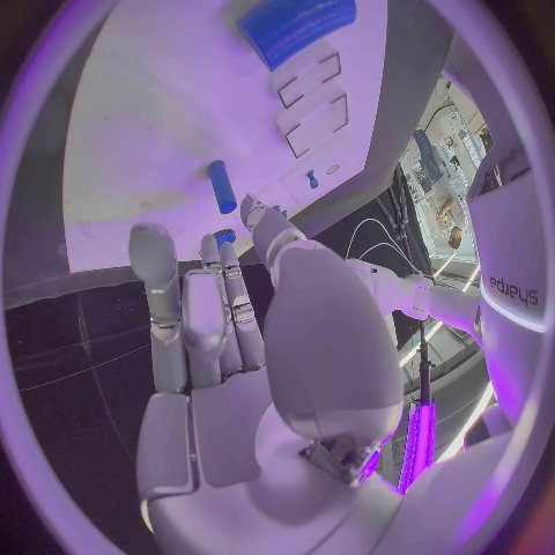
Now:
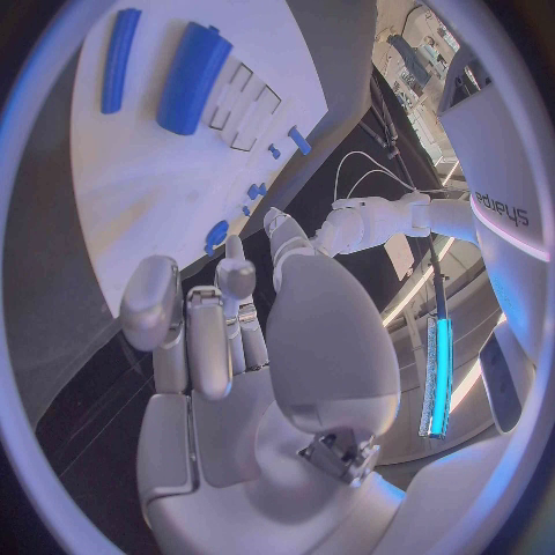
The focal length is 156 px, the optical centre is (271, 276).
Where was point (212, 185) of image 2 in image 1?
[242, 175]
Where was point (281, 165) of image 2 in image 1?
[307, 202]
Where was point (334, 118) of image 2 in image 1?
[361, 182]
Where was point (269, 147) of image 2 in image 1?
[309, 173]
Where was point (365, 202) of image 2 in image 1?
[377, 270]
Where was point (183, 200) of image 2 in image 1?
[206, 168]
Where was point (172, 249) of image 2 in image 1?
[169, 226]
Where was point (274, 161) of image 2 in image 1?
[308, 191]
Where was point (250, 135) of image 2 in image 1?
[306, 140]
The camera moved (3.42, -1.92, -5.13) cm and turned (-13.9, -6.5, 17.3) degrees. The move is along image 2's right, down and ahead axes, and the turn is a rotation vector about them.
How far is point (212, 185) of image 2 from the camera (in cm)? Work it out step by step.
In image 1: (242, 175)
Lens distortion: too large to triangulate
Depth ≈ 20.0 cm
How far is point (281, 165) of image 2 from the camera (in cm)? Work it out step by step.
In image 1: (307, 202)
Lens distortion: too large to triangulate
Depth ≈ 32.6 cm
